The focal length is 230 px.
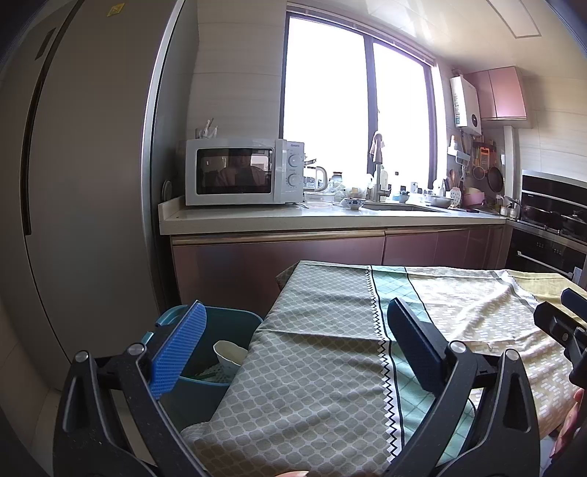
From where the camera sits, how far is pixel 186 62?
0.668 metres

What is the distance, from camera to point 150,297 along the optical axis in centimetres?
49.2

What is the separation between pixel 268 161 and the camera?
778mm

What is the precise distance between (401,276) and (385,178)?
3.428 feet

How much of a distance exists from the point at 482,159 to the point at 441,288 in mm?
2147

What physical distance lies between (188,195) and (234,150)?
9.09 inches

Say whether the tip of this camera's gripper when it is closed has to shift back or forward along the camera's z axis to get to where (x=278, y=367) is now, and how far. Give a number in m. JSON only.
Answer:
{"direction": "forward", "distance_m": 0.082}

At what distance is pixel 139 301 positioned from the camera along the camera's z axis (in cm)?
48.3

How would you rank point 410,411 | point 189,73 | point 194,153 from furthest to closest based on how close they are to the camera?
point 189,73, point 194,153, point 410,411

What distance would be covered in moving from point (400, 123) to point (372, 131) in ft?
1.139

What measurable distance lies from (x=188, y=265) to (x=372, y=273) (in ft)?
1.627

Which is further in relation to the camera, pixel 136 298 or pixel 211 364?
pixel 136 298

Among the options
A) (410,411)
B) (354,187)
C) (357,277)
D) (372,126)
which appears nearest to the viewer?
(410,411)

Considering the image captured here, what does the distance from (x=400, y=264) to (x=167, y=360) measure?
91.0 cm

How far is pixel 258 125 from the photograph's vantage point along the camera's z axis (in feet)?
3.539

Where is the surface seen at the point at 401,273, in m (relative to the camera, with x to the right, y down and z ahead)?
(0.234, 0.082, 0.460)

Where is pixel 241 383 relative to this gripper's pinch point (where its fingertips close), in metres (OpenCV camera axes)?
(-0.053, 0.110, 0.054)

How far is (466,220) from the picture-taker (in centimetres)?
96.5

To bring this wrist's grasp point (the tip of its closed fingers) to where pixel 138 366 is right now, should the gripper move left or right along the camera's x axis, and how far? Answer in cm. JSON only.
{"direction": "left", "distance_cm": 5.3}

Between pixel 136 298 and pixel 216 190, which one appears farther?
pixel 216 190

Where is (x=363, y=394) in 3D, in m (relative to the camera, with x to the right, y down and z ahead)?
(0.066, 0.155, 0.175)

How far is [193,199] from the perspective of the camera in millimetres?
742

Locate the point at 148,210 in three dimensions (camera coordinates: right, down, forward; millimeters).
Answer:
(-377, -69, 483)

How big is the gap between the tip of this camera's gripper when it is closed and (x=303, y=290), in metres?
0.263

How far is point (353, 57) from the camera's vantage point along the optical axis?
1231 millimetres

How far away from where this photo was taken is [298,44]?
1.109 metres
